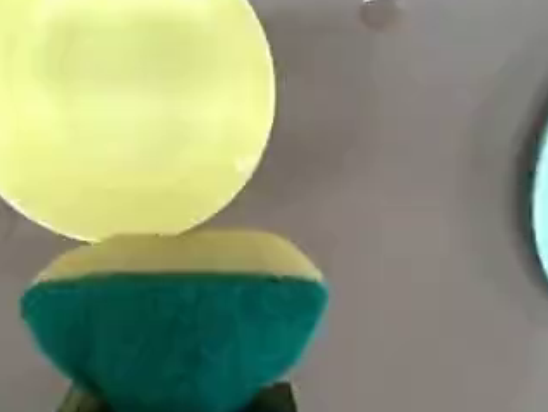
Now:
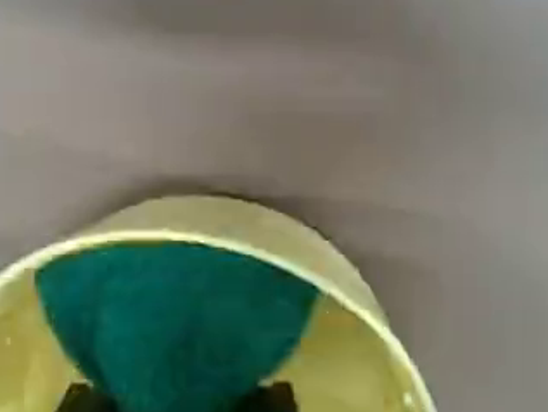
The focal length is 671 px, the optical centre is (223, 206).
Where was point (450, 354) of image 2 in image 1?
[286, 42]
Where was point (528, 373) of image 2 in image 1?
[338, 44]
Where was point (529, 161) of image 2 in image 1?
out of view
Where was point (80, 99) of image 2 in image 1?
out of view
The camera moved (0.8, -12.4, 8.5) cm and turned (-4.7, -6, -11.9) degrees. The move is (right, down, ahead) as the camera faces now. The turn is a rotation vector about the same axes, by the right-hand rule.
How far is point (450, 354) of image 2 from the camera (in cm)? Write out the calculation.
Same point in image 1: (286, 42)
Lens distortion: small
Corrected for the turn = (286, 42) rotated by (4.7, 6, 11.9) degrees = (400, 4)
Disparity in y = 4 - 354 = -350 px
Pixels from centre = 4 - 206 = -202 px
Depth = (focal length · move down - pixels from centre · move ahead) / disparity = (671 · (-12.4) - (-202) · 8.5) / (-350) = (-8320.4 - (-1717)) / (-350) = -6603.4 / (-350) = 18.9 cm
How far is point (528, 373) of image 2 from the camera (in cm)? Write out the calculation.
Same point in image 1: (338, 44)
Lens distortion: small
Corrected for the turn = (338, 44) rotated by (4.7, 6, 11.9) degrees = (454, 16)
Disparity in y = 16 - 373 = -357 px
Pixels from centre = 16 - 206 = -190 px
Depth = (focal length · move down - pixels from centre · move ahead) / disparity = (671 · (-12.4) - (-190) · 8.5) / (-357) = (-8320.4 - (-1615)) / (-357) = -6705.4 / (-357) = 18.8 cm
